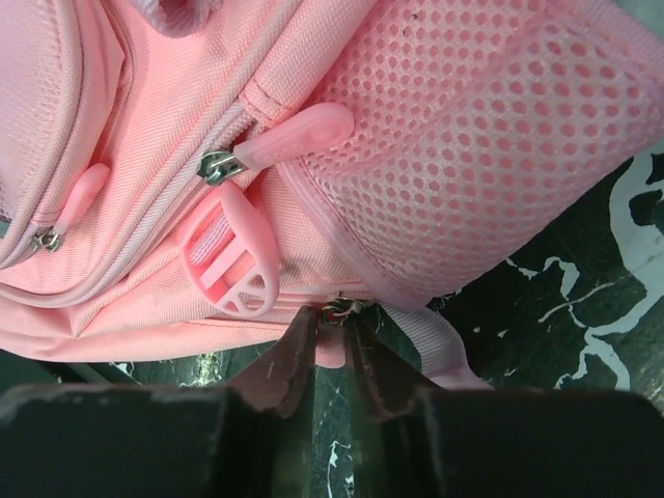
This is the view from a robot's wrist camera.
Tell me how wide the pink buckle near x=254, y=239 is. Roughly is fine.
About 4 cm.
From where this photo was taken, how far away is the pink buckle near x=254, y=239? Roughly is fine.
About 12 cm.
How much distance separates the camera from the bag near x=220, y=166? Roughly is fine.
About 11 cm.
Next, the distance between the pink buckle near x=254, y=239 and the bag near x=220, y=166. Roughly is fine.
About 2 cm.
